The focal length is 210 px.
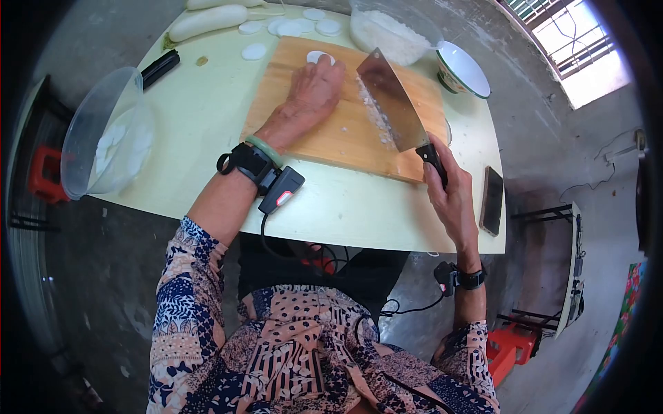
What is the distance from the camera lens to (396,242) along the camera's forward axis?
337 millimetres

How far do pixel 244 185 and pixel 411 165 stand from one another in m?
0.27

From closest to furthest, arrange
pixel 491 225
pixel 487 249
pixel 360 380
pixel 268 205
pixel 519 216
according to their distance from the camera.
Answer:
pixel 360 380 → pixel 268 205 → pixel 487 249 → pixel 491 225 → pixel 519 216

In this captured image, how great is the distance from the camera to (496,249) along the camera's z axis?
15.66 inches

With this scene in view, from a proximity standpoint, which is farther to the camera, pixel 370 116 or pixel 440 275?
pixel 370 116

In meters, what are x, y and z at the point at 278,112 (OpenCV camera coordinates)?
(-0.067, -0.118, 0.256)

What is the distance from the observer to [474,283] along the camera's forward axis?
28.2 centimetres

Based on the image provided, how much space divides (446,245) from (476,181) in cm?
18.3

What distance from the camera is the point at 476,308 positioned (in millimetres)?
287

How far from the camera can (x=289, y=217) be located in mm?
309

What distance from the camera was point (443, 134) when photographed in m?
0.39

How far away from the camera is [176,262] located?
190mm

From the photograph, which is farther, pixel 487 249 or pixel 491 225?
pixel 491 225

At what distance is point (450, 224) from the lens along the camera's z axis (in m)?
0.27

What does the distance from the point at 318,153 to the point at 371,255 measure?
37.8 cm

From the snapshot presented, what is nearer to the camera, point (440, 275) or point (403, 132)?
point (440, 275)

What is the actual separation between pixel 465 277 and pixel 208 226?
395 millimetres

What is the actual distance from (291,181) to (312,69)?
16.6 cm

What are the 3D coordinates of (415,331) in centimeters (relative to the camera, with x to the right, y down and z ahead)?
(53.0, 79.7, 106.7)

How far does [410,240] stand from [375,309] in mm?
236

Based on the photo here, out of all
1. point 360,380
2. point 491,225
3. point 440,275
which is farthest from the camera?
point 491,225

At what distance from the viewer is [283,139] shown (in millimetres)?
258

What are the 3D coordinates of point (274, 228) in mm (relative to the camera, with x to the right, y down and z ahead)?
(-80, 38, 301)
